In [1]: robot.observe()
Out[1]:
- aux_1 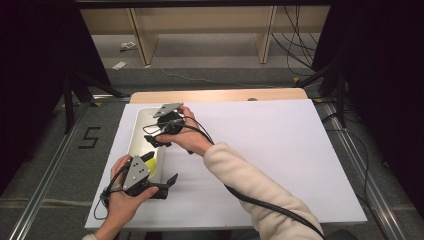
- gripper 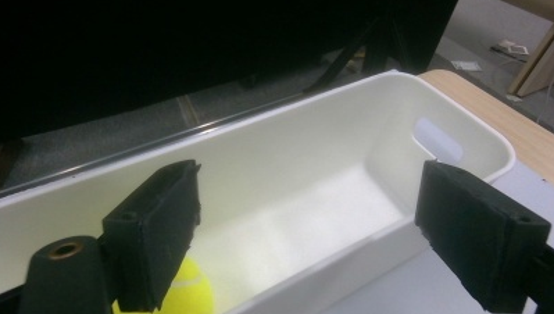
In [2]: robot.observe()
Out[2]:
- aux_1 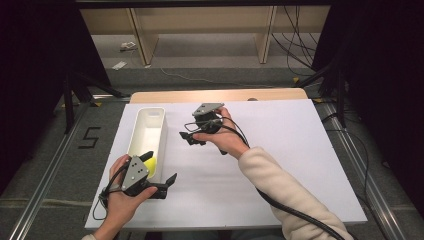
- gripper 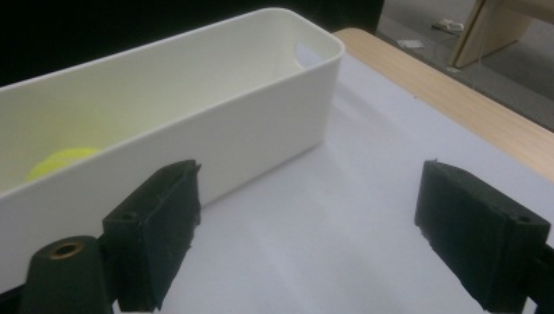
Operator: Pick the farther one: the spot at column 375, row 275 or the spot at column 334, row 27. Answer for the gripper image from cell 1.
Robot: the spot at column 334, row 27
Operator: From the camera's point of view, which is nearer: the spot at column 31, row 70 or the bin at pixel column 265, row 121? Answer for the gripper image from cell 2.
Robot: the bin at pixel column 265, row 121
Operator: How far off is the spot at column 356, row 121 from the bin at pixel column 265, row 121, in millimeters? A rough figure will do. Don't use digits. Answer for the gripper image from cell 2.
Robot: one hundred twenty-seven millimetres
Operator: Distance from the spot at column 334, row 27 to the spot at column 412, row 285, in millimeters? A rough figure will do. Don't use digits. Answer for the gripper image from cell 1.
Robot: one thousand two hundred thirty-eight millimetres
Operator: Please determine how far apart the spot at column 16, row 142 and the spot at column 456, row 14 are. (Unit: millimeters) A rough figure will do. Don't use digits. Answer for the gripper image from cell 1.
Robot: two thousand five hundred forty-eight millimetres
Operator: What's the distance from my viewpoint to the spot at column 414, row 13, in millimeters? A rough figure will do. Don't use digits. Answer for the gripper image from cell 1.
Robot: one thousand one hundred seventy millimetres
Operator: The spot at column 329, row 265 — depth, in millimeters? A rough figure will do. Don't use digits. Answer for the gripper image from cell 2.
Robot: two hundred ten millimetres
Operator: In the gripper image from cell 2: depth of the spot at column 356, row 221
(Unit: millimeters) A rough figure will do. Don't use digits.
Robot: two hundred thirty-two millimetres
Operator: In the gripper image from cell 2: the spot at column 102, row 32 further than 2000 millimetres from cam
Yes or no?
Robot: no
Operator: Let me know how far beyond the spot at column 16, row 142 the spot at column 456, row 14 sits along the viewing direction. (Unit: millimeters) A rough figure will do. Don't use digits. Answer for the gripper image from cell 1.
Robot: eight hundred thirty-four millimetres
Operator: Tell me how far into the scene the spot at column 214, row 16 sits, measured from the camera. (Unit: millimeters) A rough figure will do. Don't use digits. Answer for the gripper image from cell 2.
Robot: one thousand one hundred fifty millimetres
